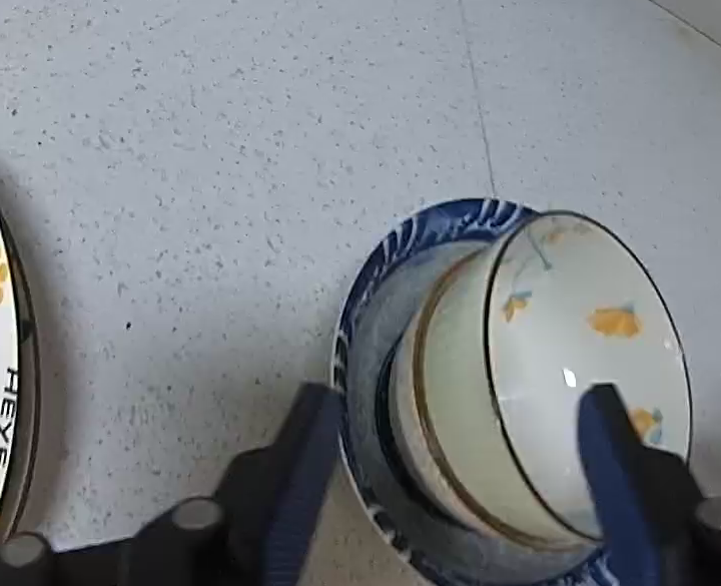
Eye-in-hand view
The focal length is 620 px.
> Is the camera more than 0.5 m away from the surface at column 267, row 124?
No.
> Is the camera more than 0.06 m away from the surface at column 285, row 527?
Yes.
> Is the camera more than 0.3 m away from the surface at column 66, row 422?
No.
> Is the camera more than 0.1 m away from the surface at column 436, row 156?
Yes.
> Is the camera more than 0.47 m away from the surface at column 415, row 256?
No.
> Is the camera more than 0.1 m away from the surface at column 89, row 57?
Yes.
